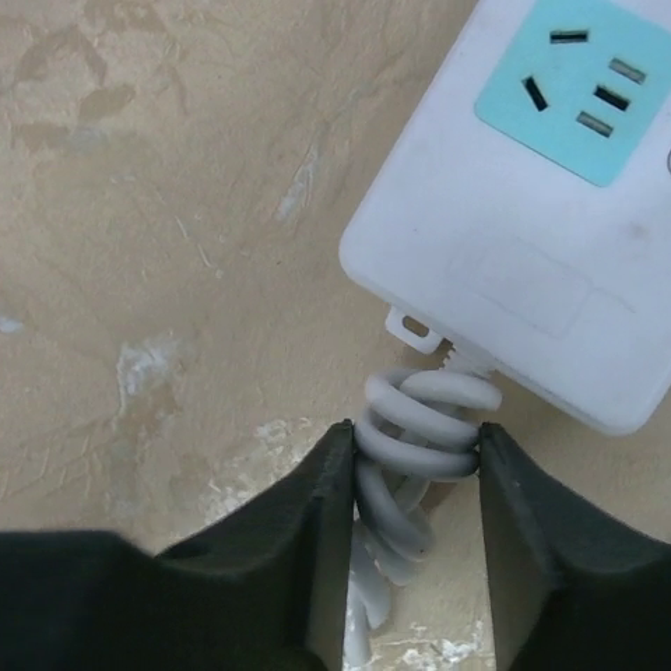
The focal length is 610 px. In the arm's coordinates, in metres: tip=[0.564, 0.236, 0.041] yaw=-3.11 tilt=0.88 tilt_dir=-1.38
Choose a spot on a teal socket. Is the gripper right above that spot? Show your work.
Teal socket: at (583, 87)
Going straight down, the gripper lands at: (420, 451)
Error right in the image ≈ 0.039 m
Error up in the image ≈ 0.079 m
Image right, in the arm's axes = (cos(yaw), sin(yaw)) = (cos(-3.11), sin(-3.11)) = (-1.000, -0.032)
Image up, in the arm's axes = (-sin(yaw), cos(yaw)) = (0.032, -1.000)
Move = error right × image right + error up × image up = 0.039 × (-1.000, -0.032) + 0.079 × (0.032, -1.000) = (-0.036, -0.080) m
Goal = tip + move = (0.564, 0.236) + (-0.036, -0.080) = (0.528, 0.156) m
Distance to move = √((-0.036)² + (-0.080)²) = 0.088 m
Lined up (within 0.02 m)? 0.088 ≥ 0.02, so no
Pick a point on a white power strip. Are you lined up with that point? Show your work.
White power strip: at (607, 210)
Going straight down, the gripper lands at: (420, 451)
Error right in the image ≈ 0.043 m
Error up in the image ≈ 0.053 m
Image right, in the arm's axes = (cos(yaw), sin(yaw)) = (cos(-3.11), sin(-3.11)) = (-1.000, -0.032)
Image up, in the arm's axes = (-sin(yaw), cos(yaw)) = (0.032, -1.000)
Move = error right × image right + error up × image up = 0.043 × (-1.000, -0.032) + 0.053 × (0.032, -1.000) = (-0.041, -0.054) m
Goal = tip + move = (0.564, 0.236) + (-0.041, -0.054) = (0.523, 0.182) m
Distance to move = √((-0.041)² + (-0.054)²) = 0.068 m
Lined up (within 0.02 m)? 0.068 ≥ 0.02, so no
